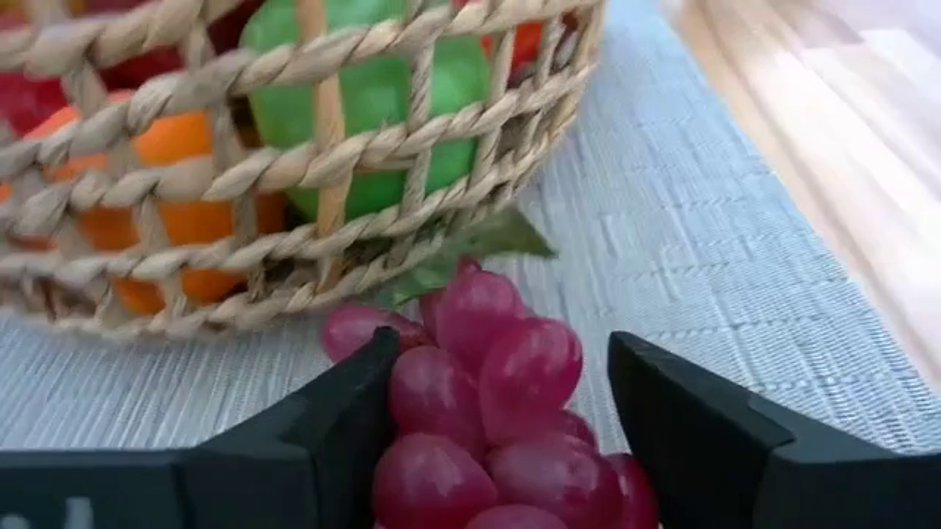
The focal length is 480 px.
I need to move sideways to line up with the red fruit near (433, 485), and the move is 1.6 centimeters to the left.
